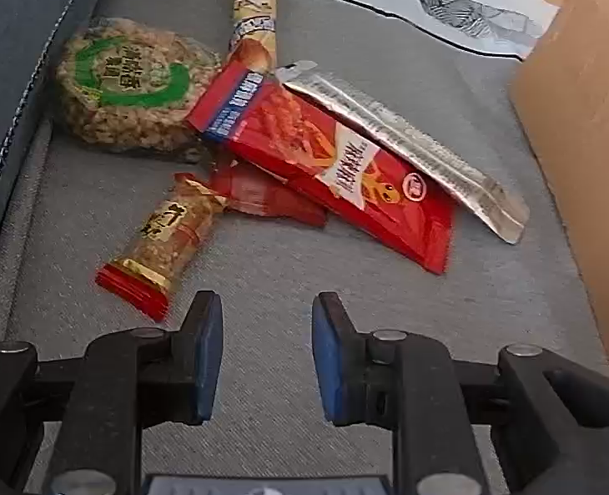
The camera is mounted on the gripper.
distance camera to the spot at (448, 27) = 46.3 cm
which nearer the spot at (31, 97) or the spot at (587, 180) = The spot at (31, 97)
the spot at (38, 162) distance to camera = 26.5 cm
